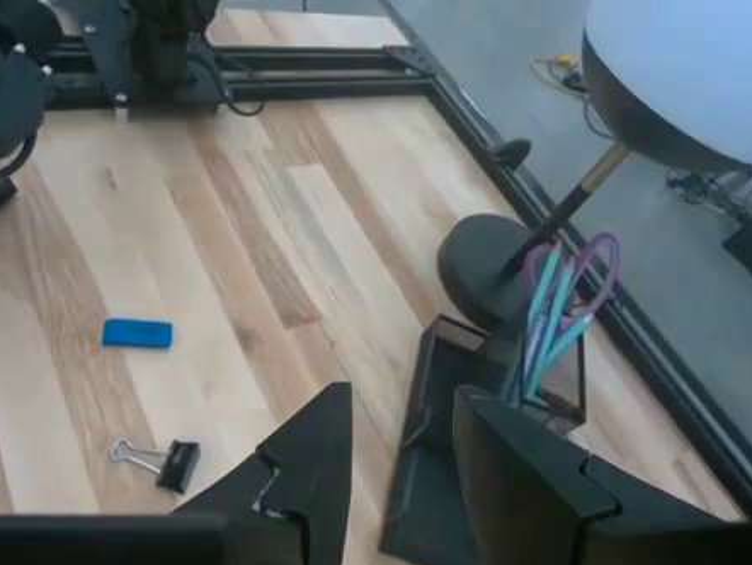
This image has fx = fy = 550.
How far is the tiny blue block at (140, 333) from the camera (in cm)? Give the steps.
Physical span ~ 5.1 cm
Endpoints: (102, 332), (172, 335)
Apparent span = sqrt((172 - 102)**2 + (335 - 332)**2) = 70 px
Depth = focal length * physical span / apparent span = 550 * 5.1 / 70 = 40.1 cm
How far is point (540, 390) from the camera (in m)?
0.434
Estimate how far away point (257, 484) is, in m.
0.066
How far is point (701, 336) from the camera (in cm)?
219.8
